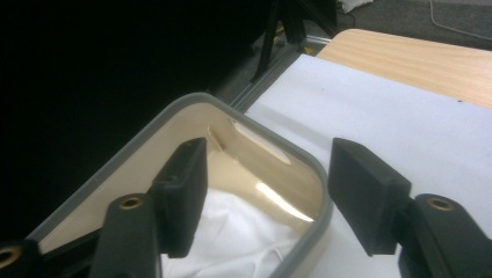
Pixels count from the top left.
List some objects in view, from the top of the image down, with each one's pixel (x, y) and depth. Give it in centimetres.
beige plastic bin: [246, 160]; 28.7 cm
white cloth: [233, 238]; 23.9 cm

